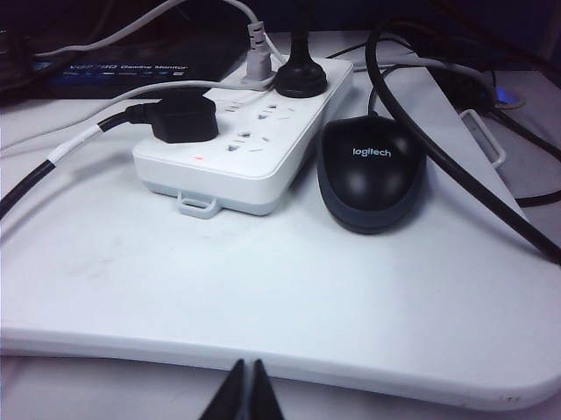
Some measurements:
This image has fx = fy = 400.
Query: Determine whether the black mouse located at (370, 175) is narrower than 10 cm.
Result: Yes.
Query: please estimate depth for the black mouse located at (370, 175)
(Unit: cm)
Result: About 19.9 cm.
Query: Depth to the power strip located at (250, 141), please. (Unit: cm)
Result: About 23.1 cm from the camera.
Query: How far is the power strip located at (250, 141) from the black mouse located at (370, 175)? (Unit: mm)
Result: I get 74 mm.
